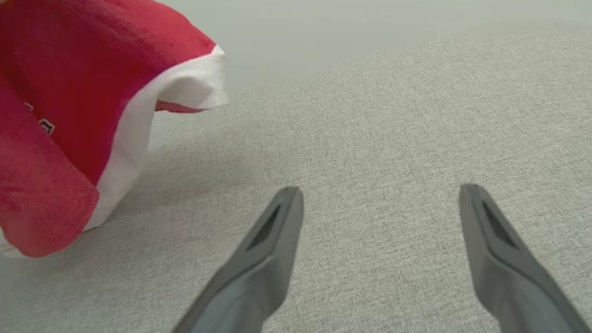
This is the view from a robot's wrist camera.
1. Which one is farther, camera-wise: the spot at pixel column 471, row 2 or the spot at pixel column 342, row 136?
spot at pixel column 471, row 2
2. Which one is farther, camera-wise: the spot at pixel column 250, row 101 or the spot at pixel column 157, row 315?
spot at pixel column 250, row 101
3. Which one is farther, camera-wise: the spot at pixel column 543, row 74 or the spot at pixel column 324, row 300?
spot at pixel column 543, row 74
4. How far into the scene is the spot at pixel column 163, row 295, counting from the camera? Measure in centimeters.
22.6
